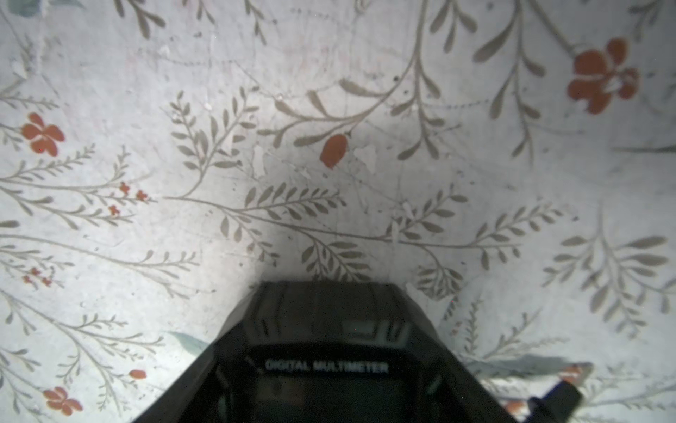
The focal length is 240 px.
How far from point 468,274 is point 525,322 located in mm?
32

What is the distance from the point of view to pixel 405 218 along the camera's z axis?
0.088 metres

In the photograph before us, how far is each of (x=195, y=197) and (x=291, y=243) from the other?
40mm

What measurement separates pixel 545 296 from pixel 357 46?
0.111m

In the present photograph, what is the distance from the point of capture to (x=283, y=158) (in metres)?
0.085

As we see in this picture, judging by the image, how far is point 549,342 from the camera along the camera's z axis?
97 mm

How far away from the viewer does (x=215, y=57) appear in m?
0.078

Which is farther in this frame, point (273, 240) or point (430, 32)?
point (273, 240)

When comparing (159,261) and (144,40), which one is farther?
(159,261)

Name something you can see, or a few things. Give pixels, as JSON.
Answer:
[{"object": "black multimeter", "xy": [326, 343]}]

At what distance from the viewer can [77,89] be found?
83 millimetres

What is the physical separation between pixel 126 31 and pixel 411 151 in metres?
0.101

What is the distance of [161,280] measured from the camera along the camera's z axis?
0.100 metres

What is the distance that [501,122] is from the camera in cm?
7.8

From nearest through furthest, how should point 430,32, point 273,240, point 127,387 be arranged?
point 430,32 → point 273,240 → point 127,387

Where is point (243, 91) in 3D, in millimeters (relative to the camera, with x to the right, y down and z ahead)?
(-28, -36, 80)

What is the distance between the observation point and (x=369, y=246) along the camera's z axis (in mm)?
91

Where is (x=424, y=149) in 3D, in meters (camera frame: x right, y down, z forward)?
(0.033, -0.019, 0.081)
